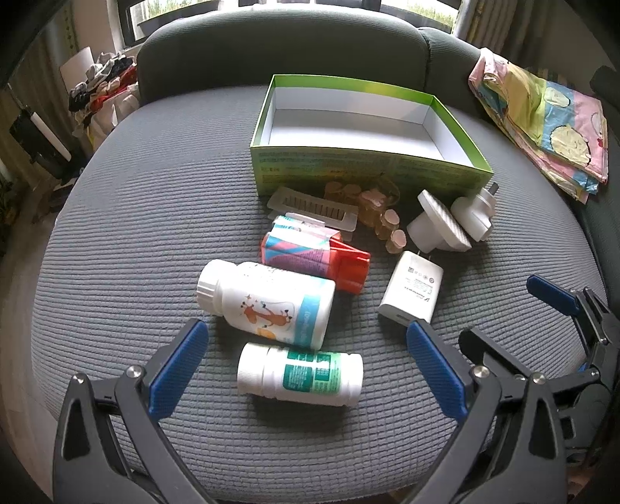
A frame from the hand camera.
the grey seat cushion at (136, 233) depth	218 mm.
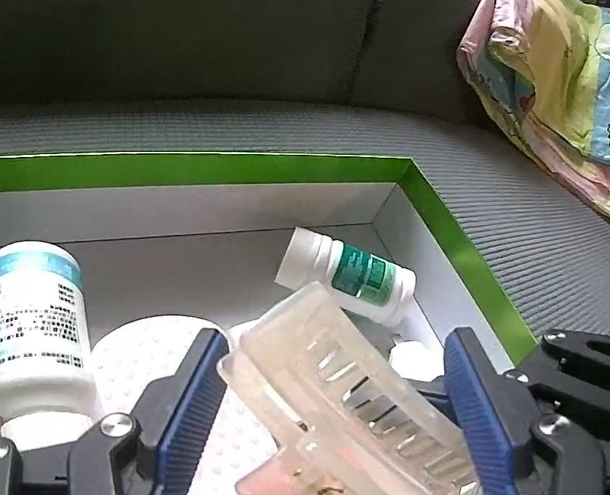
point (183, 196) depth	246 mm.
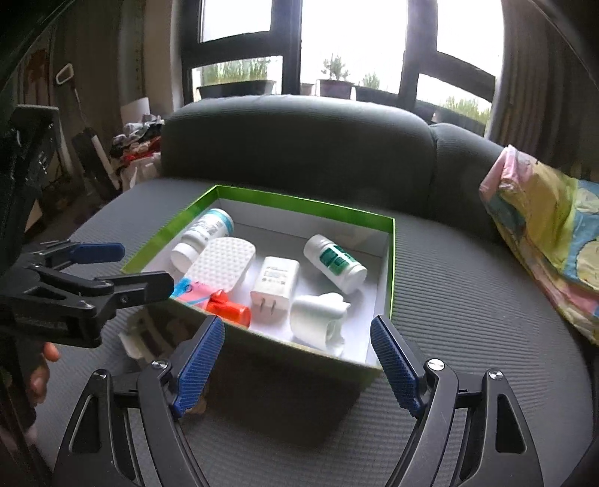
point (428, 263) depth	324 mm.
